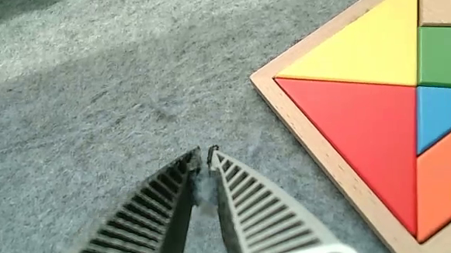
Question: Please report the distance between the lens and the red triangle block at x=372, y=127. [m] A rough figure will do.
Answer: roughly 0.16 m

